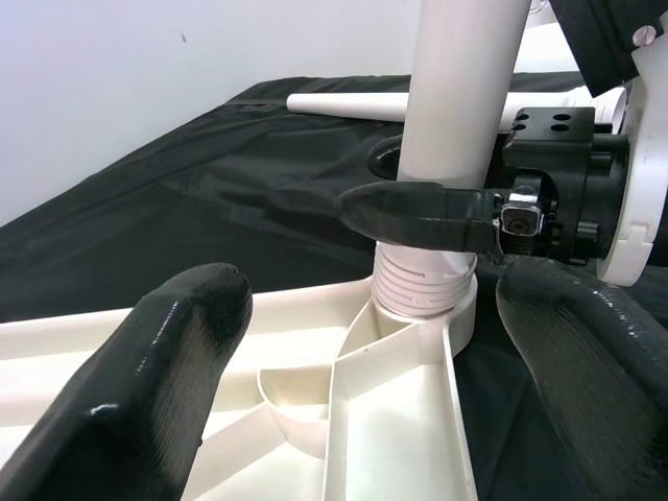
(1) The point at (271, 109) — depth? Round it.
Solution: about 23 inches
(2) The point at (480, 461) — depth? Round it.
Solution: about 6 inches
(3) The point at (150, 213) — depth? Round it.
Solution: about 15 inches
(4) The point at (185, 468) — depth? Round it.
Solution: about 3 inches
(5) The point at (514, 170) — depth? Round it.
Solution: about 6 inches
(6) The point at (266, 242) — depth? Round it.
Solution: about 12 inches
